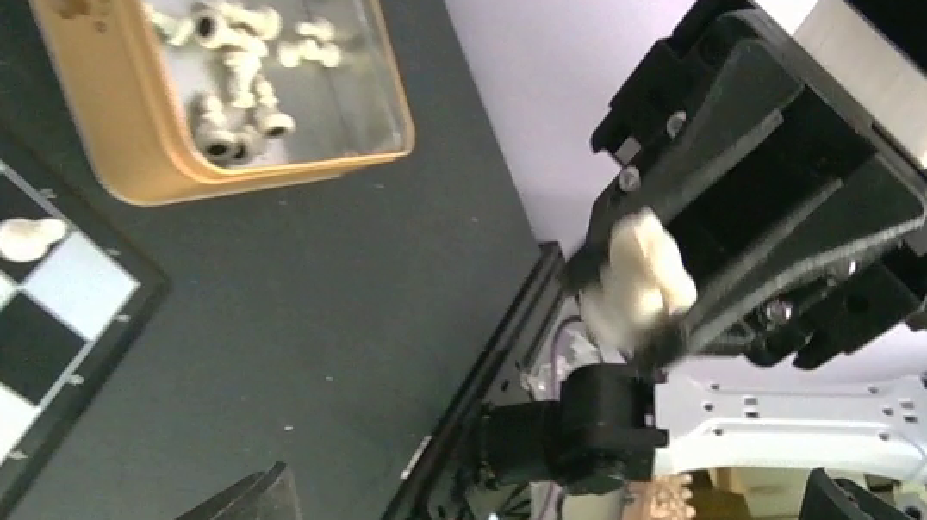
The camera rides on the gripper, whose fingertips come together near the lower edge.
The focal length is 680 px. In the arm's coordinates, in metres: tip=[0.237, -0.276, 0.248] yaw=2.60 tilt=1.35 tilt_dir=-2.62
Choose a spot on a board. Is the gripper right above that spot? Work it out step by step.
Board: at (71, 309)
Where the gripper would land: left of the image
Offset right in the image ≈ 0.031 m
Offset up in the image ≈ 0.103 m
Image right, in the arm's axes = (cos(yaw), sin(yaw)) = (cos(2.60), sin(2.60)) = (-0.857, 0.516)
Image up, in the arm's axes = (-sin(yaw), cos(yaw)) = (-0.516, -0.857)
Move = offset right × image right + offset up × image up = 0.031 × (-0.857, 0.516) + 0.103 × (-0.516, -0.857) = (-0.080, -0.072) m
Goal = tip + move = (0.237, -0.276) + (-0.080, -0.072) = (0.157, -0.348) m
Length of the move = √((-0.080)² + (-0.072)²) = 0.108 m
Lined up (within 0.02 m)? 0.108 ≥ 0.02, so no
